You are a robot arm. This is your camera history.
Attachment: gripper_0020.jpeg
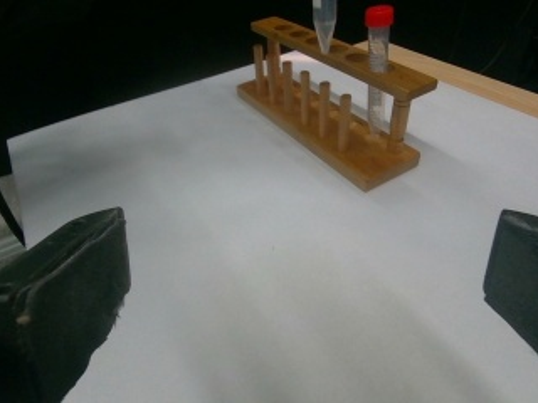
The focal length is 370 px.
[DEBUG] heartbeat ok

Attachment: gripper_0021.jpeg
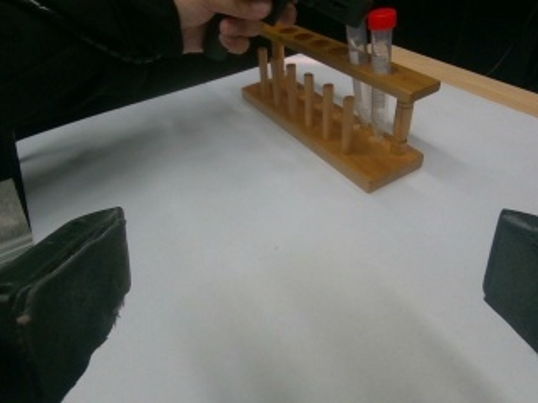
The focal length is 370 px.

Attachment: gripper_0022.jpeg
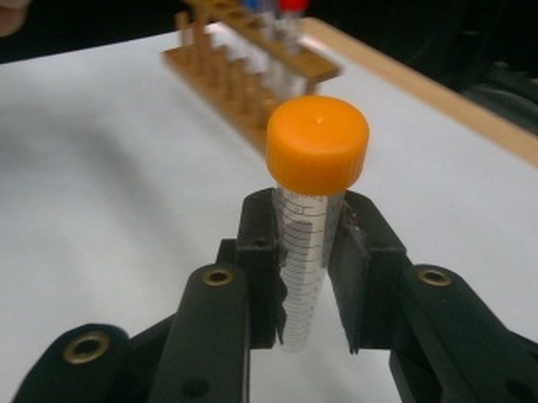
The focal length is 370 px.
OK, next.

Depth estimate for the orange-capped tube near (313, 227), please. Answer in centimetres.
7.7 centimetres, roughly.
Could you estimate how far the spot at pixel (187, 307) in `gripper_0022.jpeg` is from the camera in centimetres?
6.2 centimetres.
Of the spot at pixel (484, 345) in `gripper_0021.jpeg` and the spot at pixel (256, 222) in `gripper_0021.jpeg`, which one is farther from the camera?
The spot at pixel (256, 222) in `gripper_0021.jpeg` lies farther out.
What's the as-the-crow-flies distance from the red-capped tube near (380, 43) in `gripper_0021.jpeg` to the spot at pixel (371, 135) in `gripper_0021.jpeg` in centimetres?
Just about 9.5 centimetres.
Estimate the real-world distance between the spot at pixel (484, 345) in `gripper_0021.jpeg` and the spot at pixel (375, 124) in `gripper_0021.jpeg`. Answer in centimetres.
Around 20.6 centimetres, point to point.
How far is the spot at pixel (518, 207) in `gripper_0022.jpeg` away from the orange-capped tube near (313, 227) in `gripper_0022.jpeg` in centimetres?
The distance is about 33.7 centimetres.
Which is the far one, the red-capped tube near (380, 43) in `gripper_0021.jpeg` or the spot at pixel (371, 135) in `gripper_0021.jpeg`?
My answer is the spot at pixel (371, 135) in `gripper_0021.jpeg`.
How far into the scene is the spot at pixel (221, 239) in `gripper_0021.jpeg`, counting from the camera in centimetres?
About 29.7 centimetres from the camera.
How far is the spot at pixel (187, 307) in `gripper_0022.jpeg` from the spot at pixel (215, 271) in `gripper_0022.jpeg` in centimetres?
They're about 1.2 centimetres apart.
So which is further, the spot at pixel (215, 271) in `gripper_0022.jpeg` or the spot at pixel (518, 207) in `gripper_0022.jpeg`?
I'd go with the spot at pixel (518, 207) in `gripper_0022.jpeg`.
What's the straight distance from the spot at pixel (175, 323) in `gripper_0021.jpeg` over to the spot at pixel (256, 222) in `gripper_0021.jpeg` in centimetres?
Around 10.5 centimetres.
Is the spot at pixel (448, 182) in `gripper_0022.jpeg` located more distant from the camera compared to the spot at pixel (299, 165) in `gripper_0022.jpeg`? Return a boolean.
True
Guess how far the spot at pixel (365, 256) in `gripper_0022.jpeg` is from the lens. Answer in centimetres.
About 7.4 centimetres from the camera.
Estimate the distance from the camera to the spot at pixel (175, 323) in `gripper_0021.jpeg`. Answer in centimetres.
About 24.3 centimetres.
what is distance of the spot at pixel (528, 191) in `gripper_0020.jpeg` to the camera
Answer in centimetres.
It's about 30.8 centimetres away.
